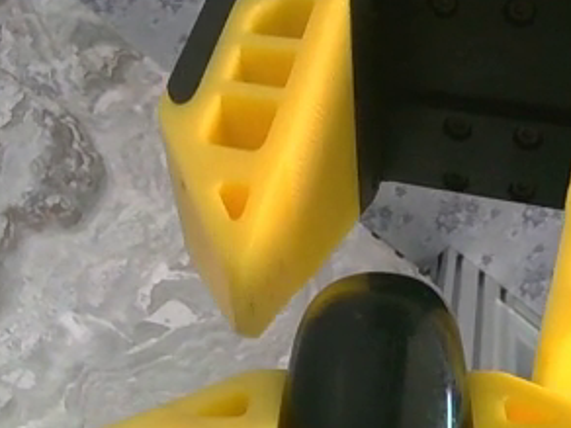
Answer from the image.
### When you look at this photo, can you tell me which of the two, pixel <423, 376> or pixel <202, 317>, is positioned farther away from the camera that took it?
pixel <202, 317>

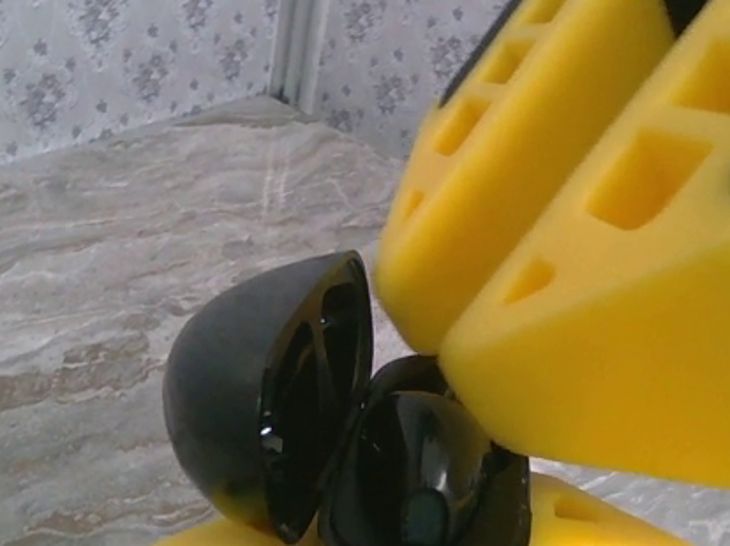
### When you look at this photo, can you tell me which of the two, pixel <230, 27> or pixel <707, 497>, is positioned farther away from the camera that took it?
pixel <230, 27>

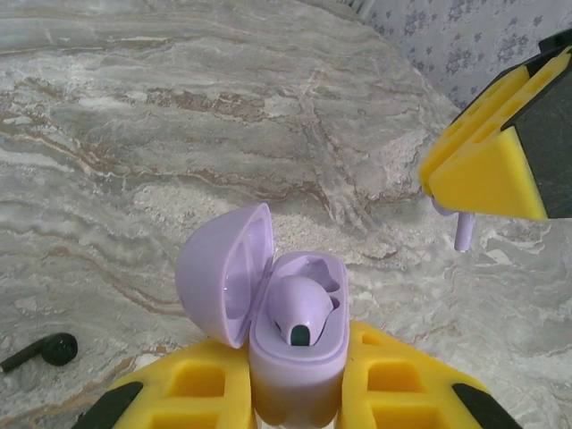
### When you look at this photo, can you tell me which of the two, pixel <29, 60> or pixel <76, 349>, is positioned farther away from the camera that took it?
pixel <29, 60>

